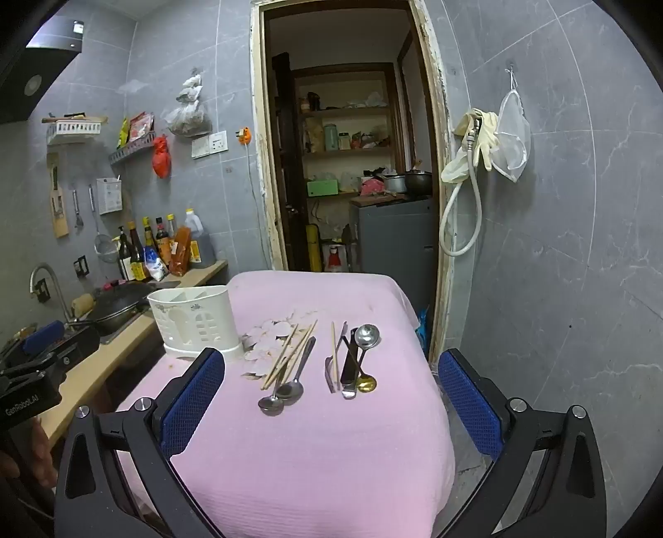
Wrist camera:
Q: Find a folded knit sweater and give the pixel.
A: This image doesn't seem to have a folded knit sweater in it.
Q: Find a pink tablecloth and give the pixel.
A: x=315, y=455
